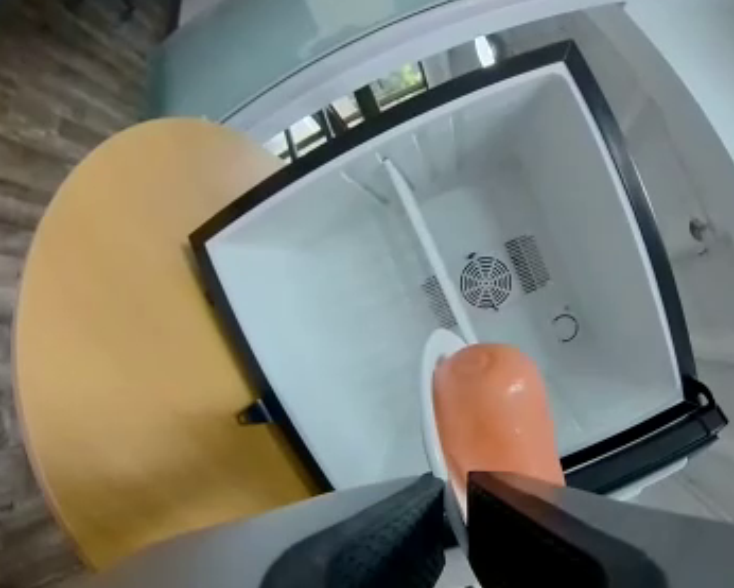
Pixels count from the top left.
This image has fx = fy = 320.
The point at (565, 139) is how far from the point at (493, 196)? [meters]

Straight line: 0.178 m.

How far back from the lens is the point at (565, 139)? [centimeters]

It's roughly 28.1 cm from the lens.

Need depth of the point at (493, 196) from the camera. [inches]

Looks like 18.0 in.

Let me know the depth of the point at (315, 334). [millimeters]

460 mm, roughly.

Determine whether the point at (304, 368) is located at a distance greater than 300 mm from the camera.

Yep.

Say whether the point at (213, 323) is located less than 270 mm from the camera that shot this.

Nope.

